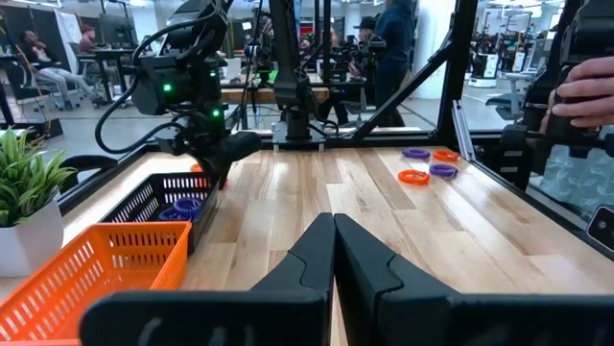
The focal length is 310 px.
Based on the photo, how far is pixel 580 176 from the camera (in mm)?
1537

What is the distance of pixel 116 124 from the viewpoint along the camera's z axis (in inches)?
128.07

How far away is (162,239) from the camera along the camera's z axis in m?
0.343

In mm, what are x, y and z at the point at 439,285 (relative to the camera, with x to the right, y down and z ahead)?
(26, 22, 61)

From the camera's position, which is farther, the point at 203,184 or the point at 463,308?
the point at 203,184

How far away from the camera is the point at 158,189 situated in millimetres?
484

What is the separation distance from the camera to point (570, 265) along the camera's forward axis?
0.359 m

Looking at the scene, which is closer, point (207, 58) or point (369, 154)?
point (207, 58)

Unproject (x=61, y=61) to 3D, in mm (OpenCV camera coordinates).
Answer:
(-2761, -1270, 3422)

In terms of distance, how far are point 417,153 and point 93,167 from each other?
0.677 m

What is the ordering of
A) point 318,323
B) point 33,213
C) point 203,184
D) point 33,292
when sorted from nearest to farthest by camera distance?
1. point 318,323
2. point 33,292
3. point 33,213
4. point 203,184

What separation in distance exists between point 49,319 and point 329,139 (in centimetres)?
59.3

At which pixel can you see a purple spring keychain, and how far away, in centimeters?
[187, 204], 46.8 centimeters

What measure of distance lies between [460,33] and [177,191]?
27.87 inches

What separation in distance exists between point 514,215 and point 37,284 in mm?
583

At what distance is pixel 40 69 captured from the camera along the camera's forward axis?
327.9cm

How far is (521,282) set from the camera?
0.334m

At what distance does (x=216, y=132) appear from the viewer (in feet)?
1.513
